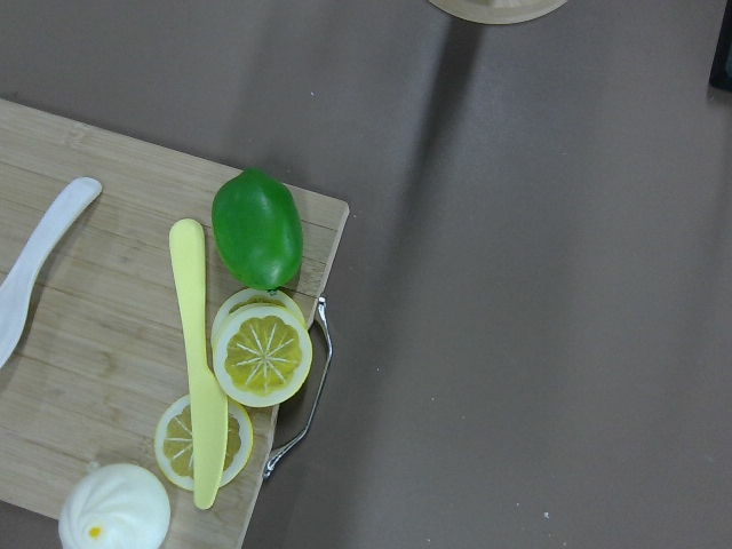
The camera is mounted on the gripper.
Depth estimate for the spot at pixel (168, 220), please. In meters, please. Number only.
0.342
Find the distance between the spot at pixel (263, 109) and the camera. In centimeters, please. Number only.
36.7
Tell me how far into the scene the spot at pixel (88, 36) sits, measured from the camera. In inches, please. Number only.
14.8
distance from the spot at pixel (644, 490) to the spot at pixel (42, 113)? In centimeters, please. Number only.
46.0
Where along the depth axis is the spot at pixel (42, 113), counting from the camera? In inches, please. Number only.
13.9
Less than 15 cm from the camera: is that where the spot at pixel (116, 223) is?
No
